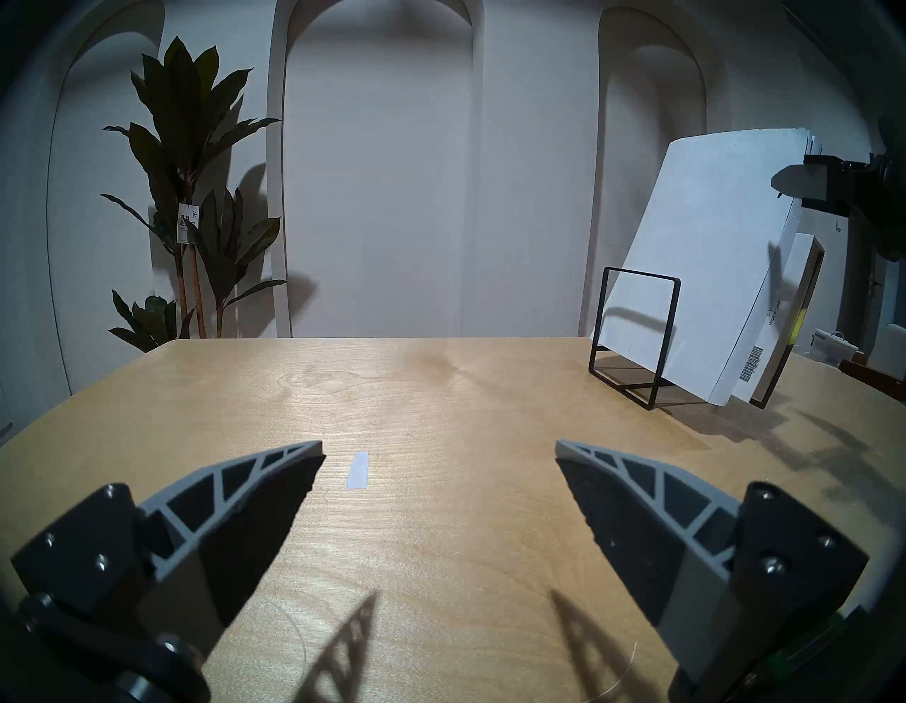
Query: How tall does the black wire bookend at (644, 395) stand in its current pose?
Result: about 3.0 cm
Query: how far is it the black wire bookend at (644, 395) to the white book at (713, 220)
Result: about 20.7 cm
